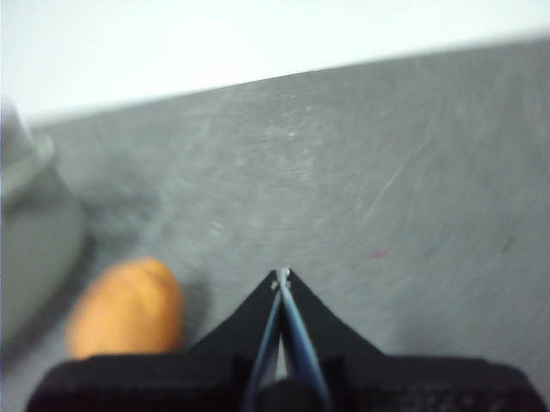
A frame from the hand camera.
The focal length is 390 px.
Query: Is the spot at pixel <421, 257> located more distant from the camera compared to the spot at pixel <98, 98>?
Result: no
Query: How far is the spot at pixel <516, 331> from me, looking through this camera, in cm?
Result: 22.4 cm
Query: Please give distance of the spot at pixel <98, 98> from the spot at pixel <522, 251>. Report lengths in cm.
Result: 84.0 cm
Query: Quick sanity check: the spot at pixel <285, 165> more than 19 cm out from the camera?
Result: yes
